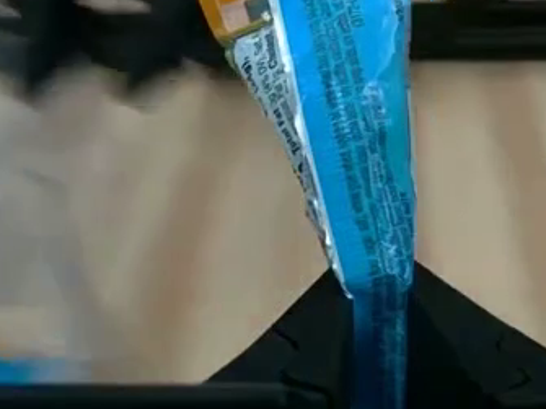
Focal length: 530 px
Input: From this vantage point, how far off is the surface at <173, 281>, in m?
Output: 0.316 meters
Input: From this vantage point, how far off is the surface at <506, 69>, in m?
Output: 0.411 meters
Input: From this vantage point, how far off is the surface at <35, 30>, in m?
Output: 0.235 meters
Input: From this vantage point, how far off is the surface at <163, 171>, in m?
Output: 0.382 meters
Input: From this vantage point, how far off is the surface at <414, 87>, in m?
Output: 0.410 meters
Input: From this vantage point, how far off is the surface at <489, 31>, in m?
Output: 0.420 meters
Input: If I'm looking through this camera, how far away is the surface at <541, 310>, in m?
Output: 0.266 meters
